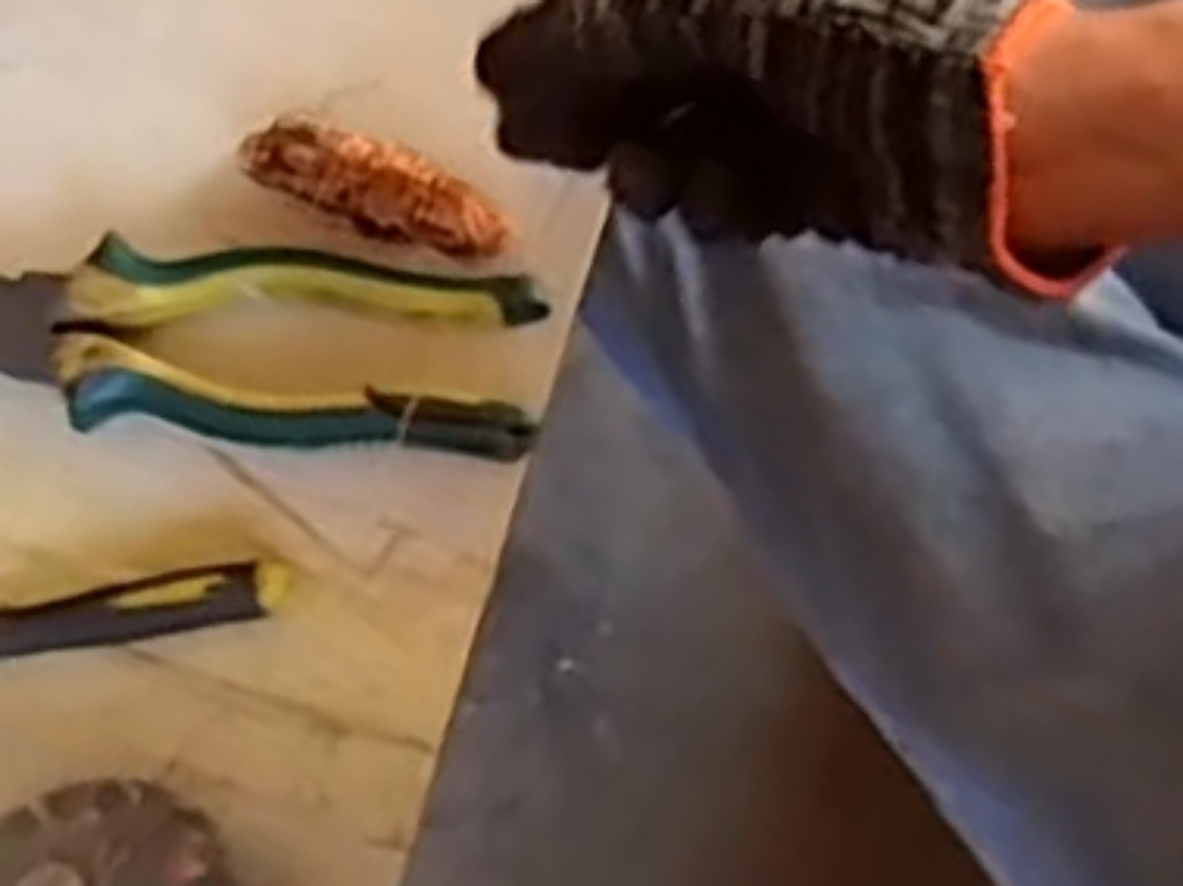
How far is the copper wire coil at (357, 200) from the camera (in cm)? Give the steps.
Edges: (241, 144), (510, 236)
Real span ≈ 8.0 cm
Span in the image = sqrt((510 - 241)^2 + (236 - 144)^2) = 284 px
Focal length ≈ 1810 px
Depth = focal length * real span / span in the image = 1810 * 8.0 / 284 = 51.0 cm
